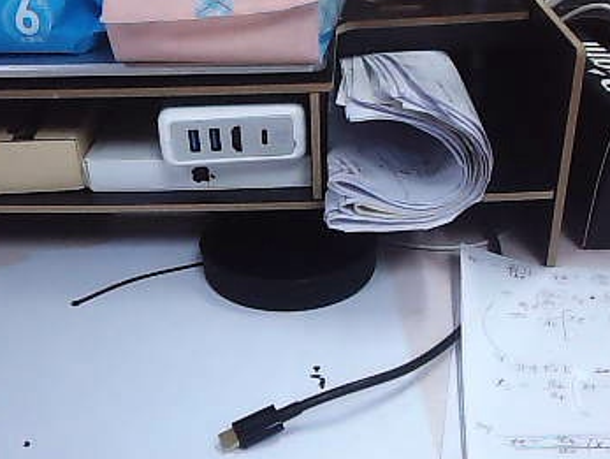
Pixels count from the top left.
The distance of the surface at (273, 254) from the surface at (273, 53) is about 10.5 cm.
From the lens, the surface at (64, 131) is about 44.0 cm away.
The camera depth at the surface at (556, 174) is 41.9 cm.
The surface at (55, 148) is at a depth of 43.3 cm.
